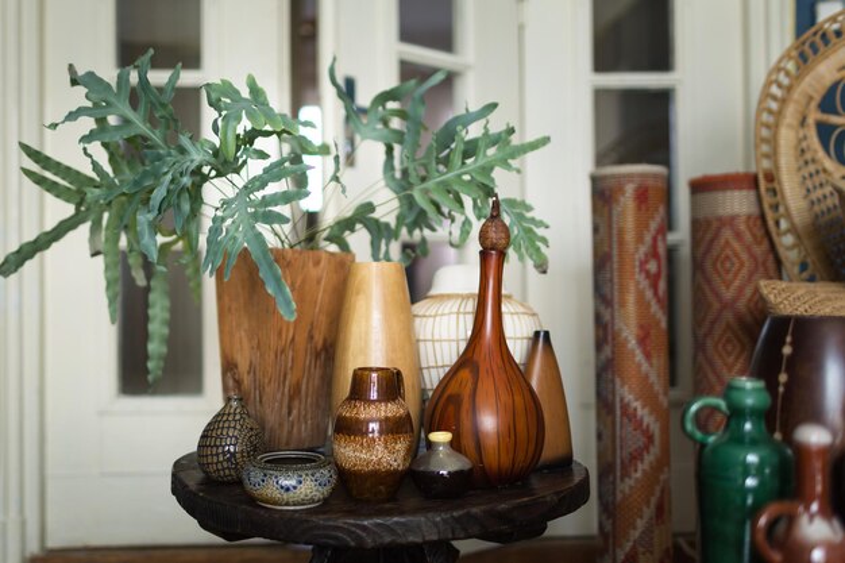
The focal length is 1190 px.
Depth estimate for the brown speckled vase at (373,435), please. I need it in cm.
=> 163.6 cm.
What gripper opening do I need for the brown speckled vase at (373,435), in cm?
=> 11.0 cm.
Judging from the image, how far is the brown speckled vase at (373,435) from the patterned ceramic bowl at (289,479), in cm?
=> 12.8 cm.
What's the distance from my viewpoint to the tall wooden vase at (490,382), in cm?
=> 170.8 cm.
